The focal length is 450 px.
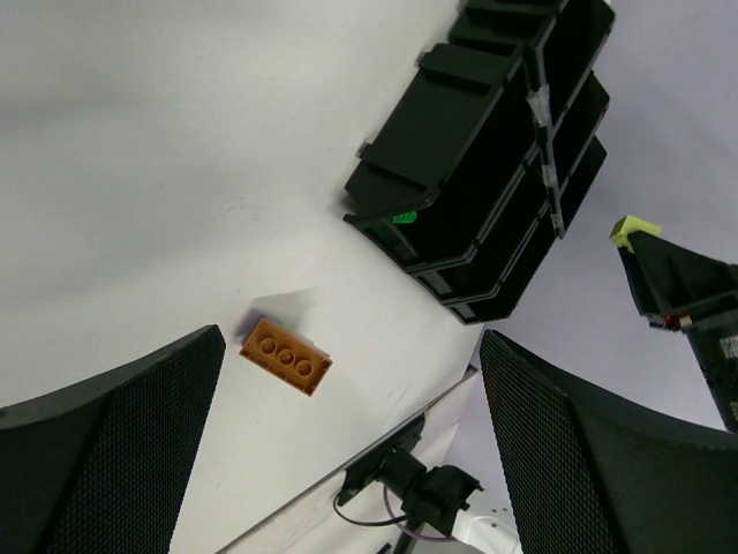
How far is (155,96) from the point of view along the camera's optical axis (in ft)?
0.75

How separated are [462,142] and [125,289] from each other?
0.797 ft

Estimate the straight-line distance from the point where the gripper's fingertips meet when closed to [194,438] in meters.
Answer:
0.06

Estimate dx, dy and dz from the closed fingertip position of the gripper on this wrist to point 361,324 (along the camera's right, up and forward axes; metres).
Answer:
(-0.001, -0.031, 0.339)

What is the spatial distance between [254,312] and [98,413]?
0.28 meters

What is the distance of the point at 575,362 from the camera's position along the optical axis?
762 millimetres

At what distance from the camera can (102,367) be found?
27.3 centimetres

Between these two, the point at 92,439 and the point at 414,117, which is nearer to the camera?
the point at 92,439

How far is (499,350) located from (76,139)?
0.693ft

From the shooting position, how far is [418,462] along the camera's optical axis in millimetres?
690

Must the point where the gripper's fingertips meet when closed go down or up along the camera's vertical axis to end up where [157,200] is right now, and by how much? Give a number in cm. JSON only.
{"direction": "up", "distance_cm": 6.3}

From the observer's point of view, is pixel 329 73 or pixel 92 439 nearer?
pixel 92 439

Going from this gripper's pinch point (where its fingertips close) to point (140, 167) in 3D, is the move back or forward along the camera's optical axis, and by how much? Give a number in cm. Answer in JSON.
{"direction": "forward", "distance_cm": 8.8}

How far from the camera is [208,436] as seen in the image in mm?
378

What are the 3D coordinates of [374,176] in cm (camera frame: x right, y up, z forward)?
(0.5, 8.2, 35.7)

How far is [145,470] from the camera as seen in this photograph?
9.9cm

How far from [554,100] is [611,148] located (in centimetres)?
29.4

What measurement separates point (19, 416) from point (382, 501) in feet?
2.88

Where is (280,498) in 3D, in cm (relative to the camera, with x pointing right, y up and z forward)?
(-10.2, -25.6, 52.6)

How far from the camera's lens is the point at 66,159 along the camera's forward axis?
210 mm

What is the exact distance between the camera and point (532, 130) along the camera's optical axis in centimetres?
41.7

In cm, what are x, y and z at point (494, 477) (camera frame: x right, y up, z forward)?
(26.2, -40.8, 92.7)

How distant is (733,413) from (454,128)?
34.4 cm

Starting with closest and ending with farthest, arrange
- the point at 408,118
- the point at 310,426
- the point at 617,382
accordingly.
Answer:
the point at 408,118 → the point at 310,426 → the point at 617,382

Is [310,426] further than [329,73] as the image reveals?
Yes

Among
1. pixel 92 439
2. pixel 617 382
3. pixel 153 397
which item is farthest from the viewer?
pixel 617 382

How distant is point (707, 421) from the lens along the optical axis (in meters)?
0.66
